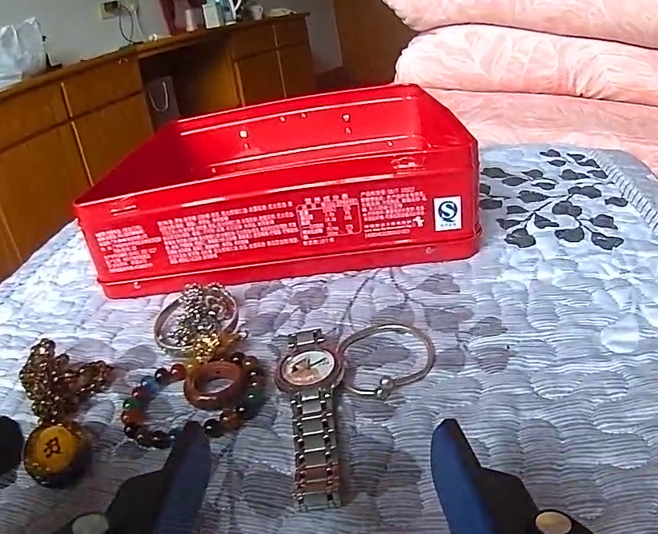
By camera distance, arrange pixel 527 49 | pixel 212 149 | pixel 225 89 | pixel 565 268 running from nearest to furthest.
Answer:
pixel 565 268 < pixel 212 149 < pixel 527 49 < pixel 225 89

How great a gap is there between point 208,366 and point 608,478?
17.8 centimetres

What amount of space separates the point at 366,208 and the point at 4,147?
1.552m

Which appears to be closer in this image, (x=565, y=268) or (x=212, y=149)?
(x=565, y=268)

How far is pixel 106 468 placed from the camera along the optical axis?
180 millimetres

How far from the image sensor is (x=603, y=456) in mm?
152

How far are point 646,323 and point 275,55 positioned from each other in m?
2.727

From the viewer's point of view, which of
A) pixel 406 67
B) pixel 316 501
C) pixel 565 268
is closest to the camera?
pixel 316 501

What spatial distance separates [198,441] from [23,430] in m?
0.159

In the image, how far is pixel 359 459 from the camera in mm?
173

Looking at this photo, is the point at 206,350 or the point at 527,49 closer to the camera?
the point at 206,350

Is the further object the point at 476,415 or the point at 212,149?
the point at 212,149

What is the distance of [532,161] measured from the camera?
42.2cm

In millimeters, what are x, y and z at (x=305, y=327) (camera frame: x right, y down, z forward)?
(-12, 31, 252)

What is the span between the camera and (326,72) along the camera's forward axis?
3.958 meters

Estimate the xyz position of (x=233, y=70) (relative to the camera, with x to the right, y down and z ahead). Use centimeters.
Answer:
(-47.4, -99.4, 230.8)

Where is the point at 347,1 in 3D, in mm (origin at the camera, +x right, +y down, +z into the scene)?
(170, -2321, 3838)

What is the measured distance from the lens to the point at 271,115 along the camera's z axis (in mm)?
468

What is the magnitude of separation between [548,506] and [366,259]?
0.178 m

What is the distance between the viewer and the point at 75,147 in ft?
5.171

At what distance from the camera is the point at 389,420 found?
18.8 centimetres

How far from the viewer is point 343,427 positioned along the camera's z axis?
0.188 meters

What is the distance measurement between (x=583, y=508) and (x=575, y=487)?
1.0 centimetres
